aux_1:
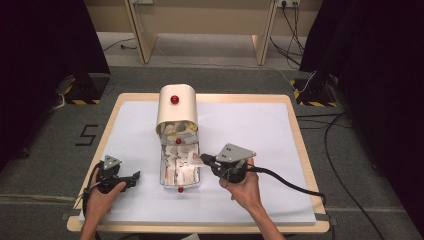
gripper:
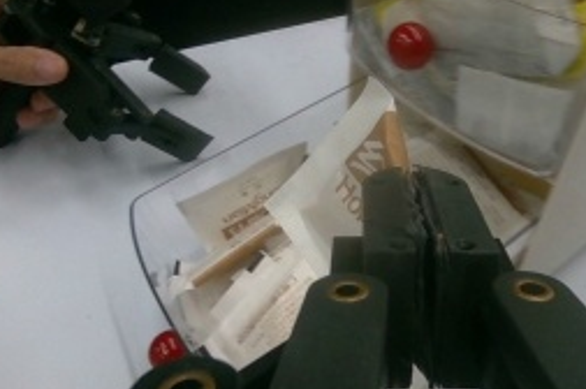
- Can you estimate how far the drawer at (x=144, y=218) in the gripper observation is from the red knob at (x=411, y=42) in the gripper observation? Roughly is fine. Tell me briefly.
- roughly 14 cm
